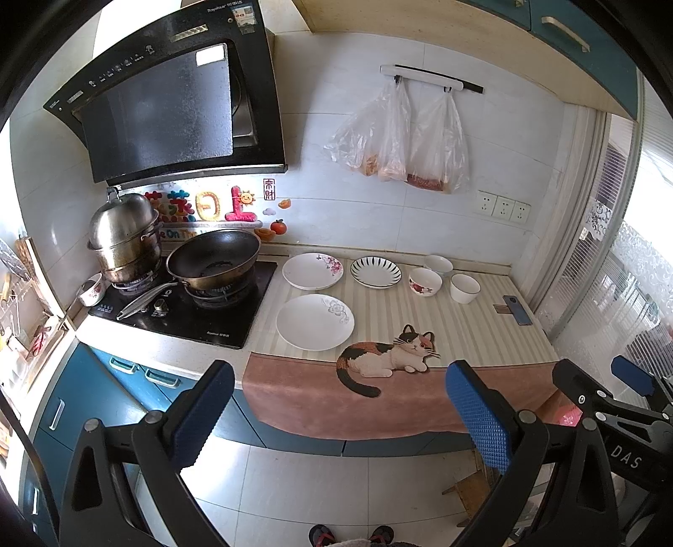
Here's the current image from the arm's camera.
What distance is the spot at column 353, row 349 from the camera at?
68.6 centimeters
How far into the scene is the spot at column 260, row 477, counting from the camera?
96.5 centimeters
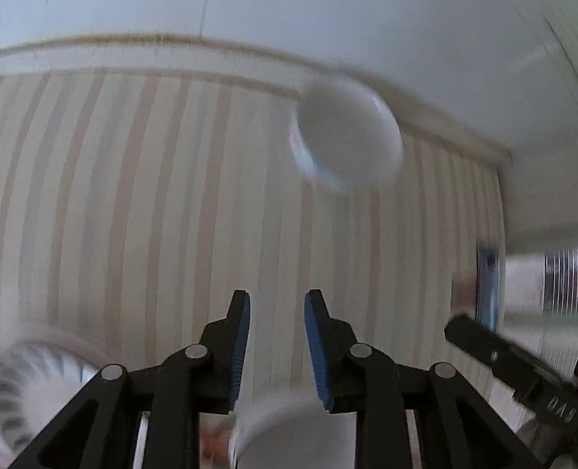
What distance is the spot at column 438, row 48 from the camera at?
21.5 centimeters
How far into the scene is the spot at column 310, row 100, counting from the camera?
27.8 centimeters
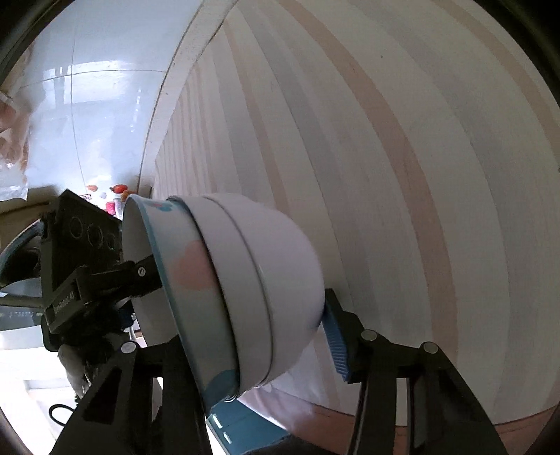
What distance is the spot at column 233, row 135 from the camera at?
18.8 centimeters
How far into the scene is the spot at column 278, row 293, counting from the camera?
8.5 centimeters
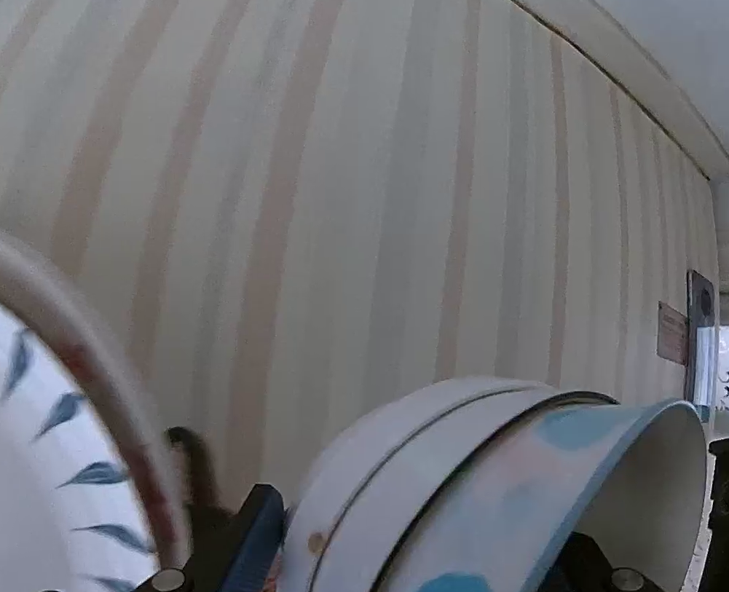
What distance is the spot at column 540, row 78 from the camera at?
29.5 centimeters
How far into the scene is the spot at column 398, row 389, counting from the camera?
21.6 centimeters
